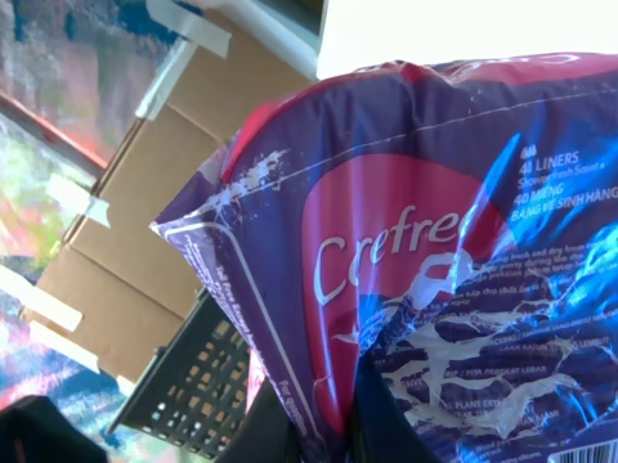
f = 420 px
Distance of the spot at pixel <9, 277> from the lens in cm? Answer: 100.4 centimeters
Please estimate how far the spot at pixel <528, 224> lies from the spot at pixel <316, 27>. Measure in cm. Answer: 87.6 centimeters
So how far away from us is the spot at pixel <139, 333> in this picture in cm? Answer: 102.7 centimeters
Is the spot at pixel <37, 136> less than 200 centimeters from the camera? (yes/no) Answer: yes
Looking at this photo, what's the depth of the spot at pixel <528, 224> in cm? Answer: 8.3 centimeters
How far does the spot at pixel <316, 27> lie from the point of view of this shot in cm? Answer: 85.2 centimeters
